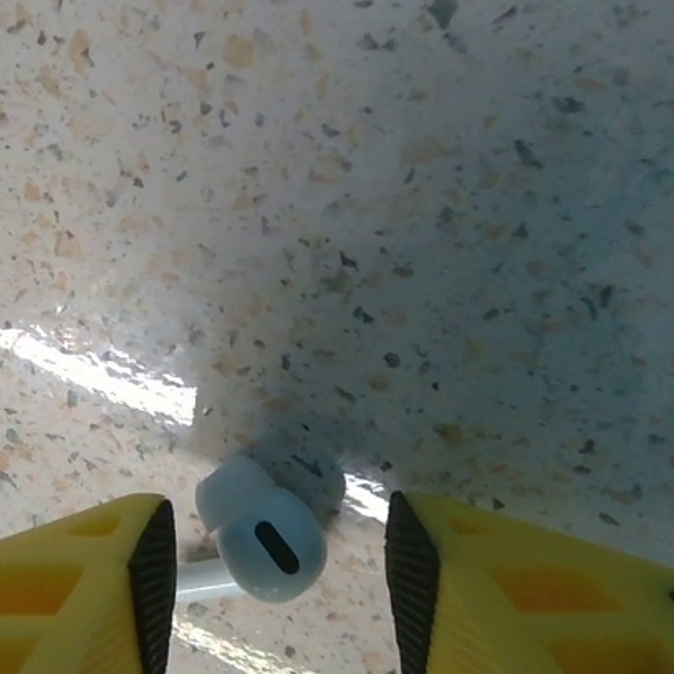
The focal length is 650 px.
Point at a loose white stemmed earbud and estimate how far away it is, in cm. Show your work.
Location: (260, 540)
Edges: (251, 461), (251, 595)
Span in the image = 595 − 461 = 134 px
Physical span ≈ 1.9 cm
Depth = focal length × physical span / span in the image = 650 × 1.9 / 134 = 9.2 cm
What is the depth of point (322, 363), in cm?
9.7
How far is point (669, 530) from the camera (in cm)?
8.9
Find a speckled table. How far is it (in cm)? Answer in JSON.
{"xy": [235, 129], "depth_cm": 9.1}
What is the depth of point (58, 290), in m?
0.11
